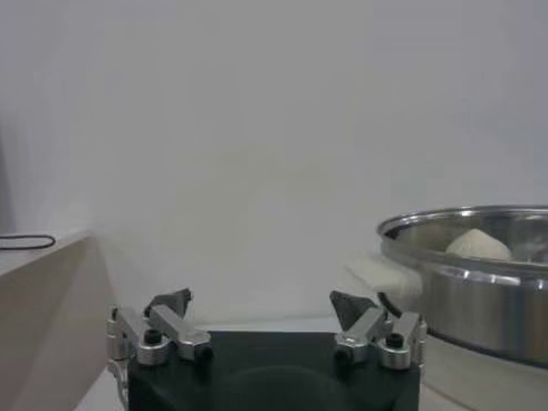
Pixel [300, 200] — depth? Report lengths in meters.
~0.696 meters
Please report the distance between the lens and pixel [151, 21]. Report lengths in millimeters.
~659 millimeters
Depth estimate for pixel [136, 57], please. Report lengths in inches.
~26.2 inches
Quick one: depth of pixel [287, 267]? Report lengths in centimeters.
~70.8 centimeters
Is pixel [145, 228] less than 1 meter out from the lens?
Yes
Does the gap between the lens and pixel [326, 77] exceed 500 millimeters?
Yes
